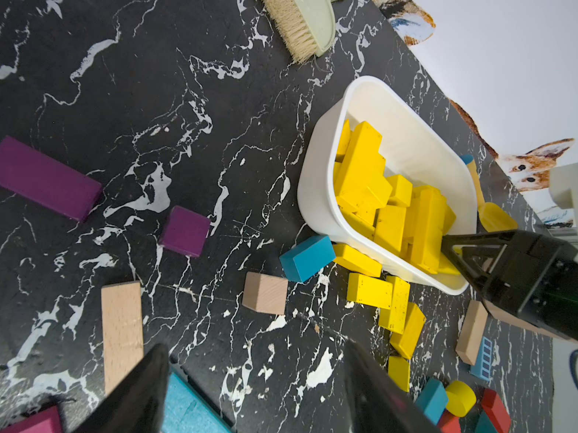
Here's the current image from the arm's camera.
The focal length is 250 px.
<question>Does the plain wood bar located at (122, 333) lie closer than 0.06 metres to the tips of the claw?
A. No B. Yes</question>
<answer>A</answer>
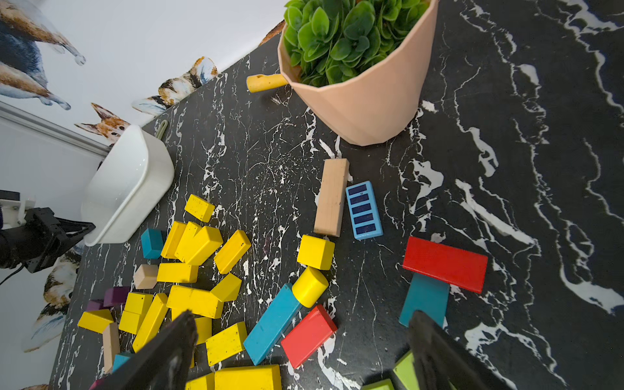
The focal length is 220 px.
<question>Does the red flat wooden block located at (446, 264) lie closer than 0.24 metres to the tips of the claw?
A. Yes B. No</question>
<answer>A</answer>
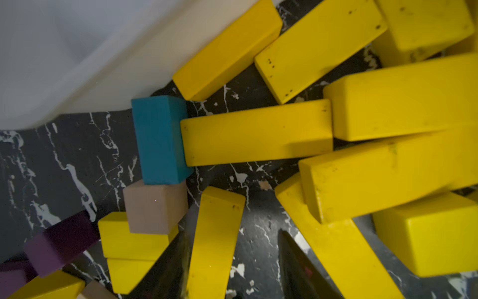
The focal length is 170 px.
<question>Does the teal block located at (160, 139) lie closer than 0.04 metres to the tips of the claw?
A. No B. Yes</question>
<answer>A</answer>
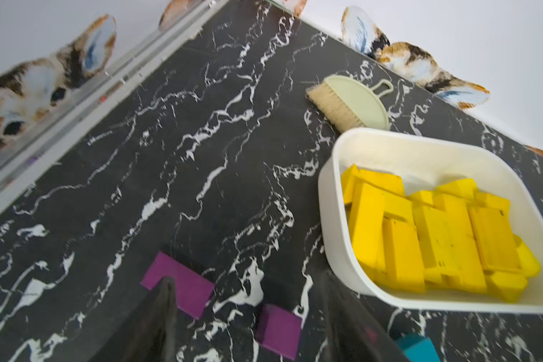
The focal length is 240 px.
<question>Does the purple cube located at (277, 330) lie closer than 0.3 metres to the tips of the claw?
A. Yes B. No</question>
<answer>A</answer>
